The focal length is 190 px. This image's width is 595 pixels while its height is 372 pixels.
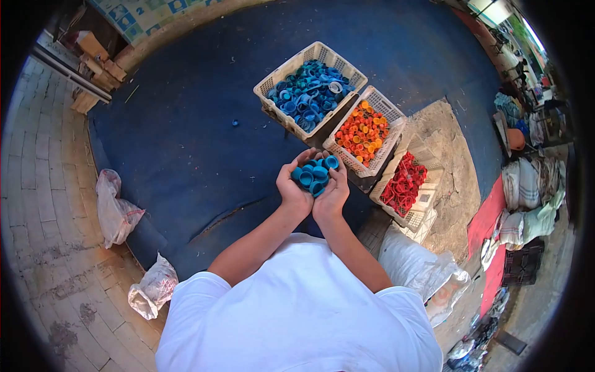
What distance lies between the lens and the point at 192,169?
1.41 metres

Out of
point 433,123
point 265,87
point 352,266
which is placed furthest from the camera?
point 433,123

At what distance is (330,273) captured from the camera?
0.997 ft

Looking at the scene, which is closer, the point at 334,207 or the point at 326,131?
the point at 334,207

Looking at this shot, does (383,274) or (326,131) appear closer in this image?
(383,274)

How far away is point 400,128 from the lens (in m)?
0.86

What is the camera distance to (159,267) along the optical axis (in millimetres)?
1314

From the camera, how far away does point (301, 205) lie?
1.315ft

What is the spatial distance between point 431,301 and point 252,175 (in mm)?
1506

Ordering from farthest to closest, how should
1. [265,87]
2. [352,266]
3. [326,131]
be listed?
[326,131] > [265,87] > [352,266]

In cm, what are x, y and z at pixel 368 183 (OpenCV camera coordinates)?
(41.6, -2.0, 97.4)

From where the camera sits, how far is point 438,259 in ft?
2.09

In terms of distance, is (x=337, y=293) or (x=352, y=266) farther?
(x=352, y=266)

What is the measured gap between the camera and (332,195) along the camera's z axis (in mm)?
378

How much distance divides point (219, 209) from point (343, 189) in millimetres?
1243

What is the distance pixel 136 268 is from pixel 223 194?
1.33m

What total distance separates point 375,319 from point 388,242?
1.00 m

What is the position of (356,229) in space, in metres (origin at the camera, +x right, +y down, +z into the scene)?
(0.558, 0.363, 1.536)

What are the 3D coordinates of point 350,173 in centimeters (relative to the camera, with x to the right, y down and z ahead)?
(31.4, -7.4, 97.7)

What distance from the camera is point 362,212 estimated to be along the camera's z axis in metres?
1.46

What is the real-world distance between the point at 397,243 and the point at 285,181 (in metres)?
0.95

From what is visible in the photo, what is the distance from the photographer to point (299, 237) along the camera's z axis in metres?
0.46

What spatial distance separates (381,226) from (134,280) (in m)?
2.33
